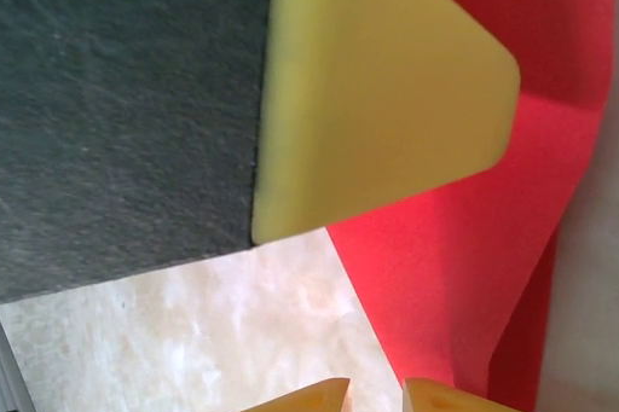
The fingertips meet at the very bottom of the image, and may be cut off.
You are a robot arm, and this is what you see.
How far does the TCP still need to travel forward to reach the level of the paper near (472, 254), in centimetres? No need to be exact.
~2 centimetres
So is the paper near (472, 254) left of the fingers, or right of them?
right
